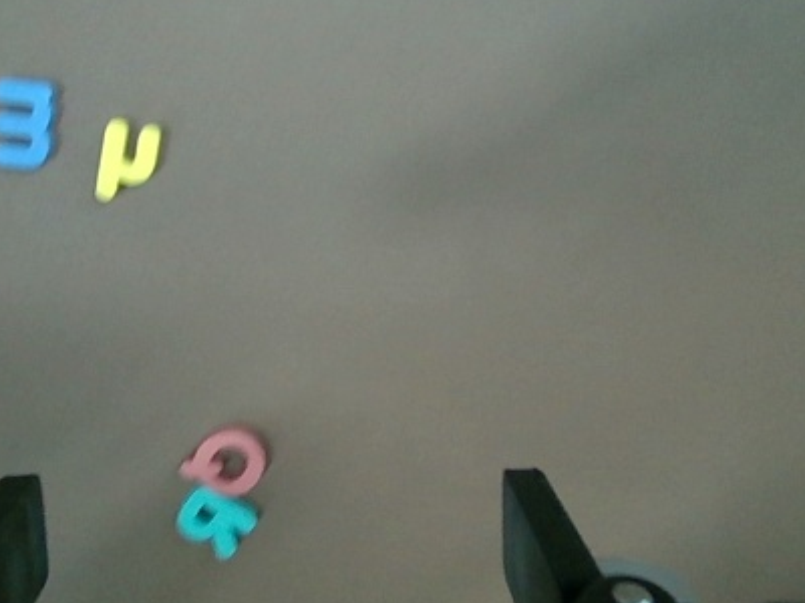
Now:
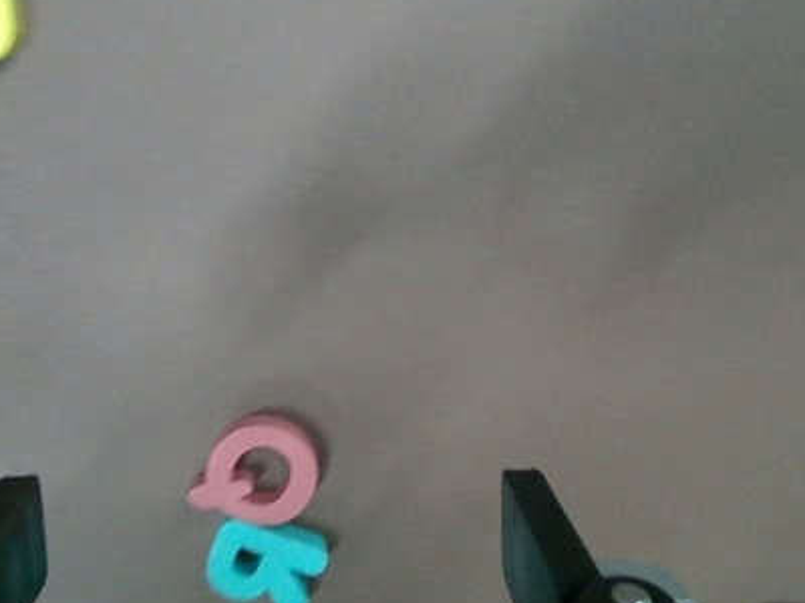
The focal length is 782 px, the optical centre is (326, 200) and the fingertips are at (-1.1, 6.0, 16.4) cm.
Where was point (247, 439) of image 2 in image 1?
[222, 440]
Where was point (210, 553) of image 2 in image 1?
[183, 505]
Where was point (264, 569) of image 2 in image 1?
[214, 523]
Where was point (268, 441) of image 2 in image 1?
[235, 442]
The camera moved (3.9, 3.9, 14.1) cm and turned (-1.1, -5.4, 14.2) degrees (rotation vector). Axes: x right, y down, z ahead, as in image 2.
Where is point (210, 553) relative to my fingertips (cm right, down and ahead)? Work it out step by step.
Match in image 1: (183, 505)
Lens distortion: small
With the camera's turn undone = (183, 505) rotated by (1.1, 5.4, -14.2) degrees = (334, 502)
Shift in x = 334 − 210 = 124 px
Pixels from centre = 334 − 326 = 8 px
Depth = (focal length × move right − pixels from centre × move ahead) / shift = (782 × 3.9 − 8 × 14.1) / 124 = (3049.8 − 112.8) / 124 = 2937 / 124 = 23.7 cm
Right of the camera = (x − centre x) × depth / focal length = (210 − 326) × 23.7 / 782 = -3.5 cm
Down from the camera = (y − centre y) × depth / focal length = (553 − 200) × 23.7 / 782 = 10.7 cm
From the fingertips = (right, down, depth) − fingertips = (-3.5, 10.7, 23.7) − (-1.1, 6.0, 16.4) = (-2.4, 4.7, 7.3) cm
Between the fingers? no
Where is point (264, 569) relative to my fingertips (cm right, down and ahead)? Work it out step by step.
Match in image 1: (214, 523)
Lens distortion: small
With the camera's turn undone = (214, 523) rotated by (1.1, 5.4, -14.2) degrees = (368, 513)
Shift in x = 368 − 264 = 104 px
Pixels from centre = 368 − 326 = 42 px
Depth = (focal length × move right − pixels from centre × move ahead) / shift = (782 × 3.9 − 42 × 14.1) / 104 = (3049.8 − 592.2) / 104 = 2457.6 / 104 = 23.6 cm
Right of the camera = (x − centre x) × depth / focal length = (264 − 326) × 23.6 / 782 = -1.9 cm
Down from the camera = (y − centre y) × depth / focal length = (569 − 200) × 23.6 / 782 = 11.1 cm
From the fingertips = (right, down, depth) − fingertips = (-1.9, 11.1, 23.6) − (-1.1, 6.0, 16.4) = (-0.8, 5.1, 7.2) cm
Between the fingers? no
